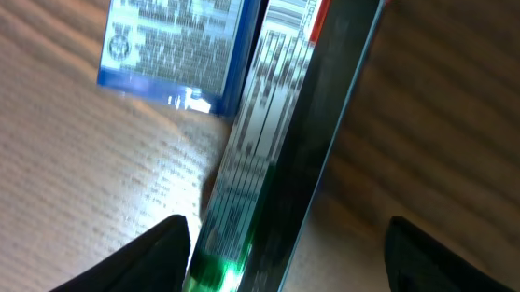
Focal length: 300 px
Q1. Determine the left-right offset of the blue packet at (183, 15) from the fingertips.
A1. Left: 2.6 centimeters

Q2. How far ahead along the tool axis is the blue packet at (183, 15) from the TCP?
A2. 1.3 centimeters

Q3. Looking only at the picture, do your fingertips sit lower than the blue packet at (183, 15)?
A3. Yes

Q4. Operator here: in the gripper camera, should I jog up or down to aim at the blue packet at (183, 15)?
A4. Up

